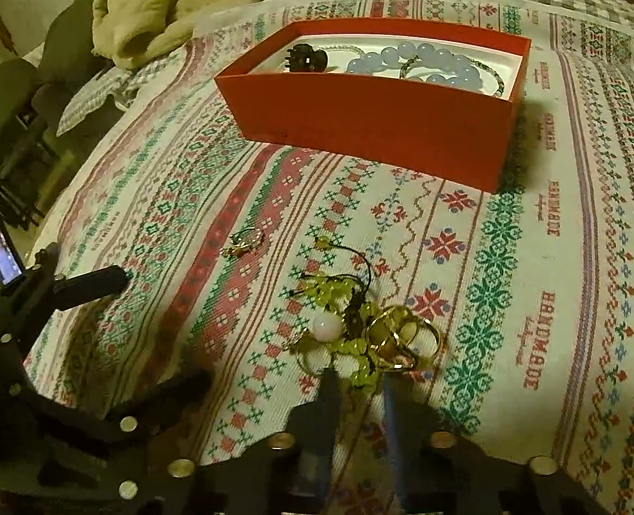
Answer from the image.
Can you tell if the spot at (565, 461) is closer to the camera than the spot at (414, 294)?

yes

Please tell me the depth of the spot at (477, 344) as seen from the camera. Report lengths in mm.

Roughly 114 mm from the viewpoint.

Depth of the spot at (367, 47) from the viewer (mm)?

Estimated at 198 mm.

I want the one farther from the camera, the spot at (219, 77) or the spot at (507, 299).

The spot at (219, 77).

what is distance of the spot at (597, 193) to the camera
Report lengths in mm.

About 125 mm from the camera.

